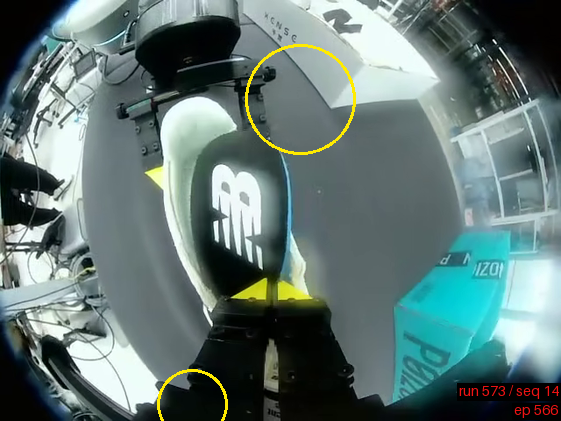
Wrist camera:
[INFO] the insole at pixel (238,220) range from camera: 105 mm
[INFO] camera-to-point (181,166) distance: 116 mm
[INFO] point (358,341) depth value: 209 mm
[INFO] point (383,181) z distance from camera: 236 mm
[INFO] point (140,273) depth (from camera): 175 mm
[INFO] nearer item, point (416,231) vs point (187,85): point (187,85)
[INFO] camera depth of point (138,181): 184 mm
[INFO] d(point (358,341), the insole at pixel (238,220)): 262 mm
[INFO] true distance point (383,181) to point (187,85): 267 mm
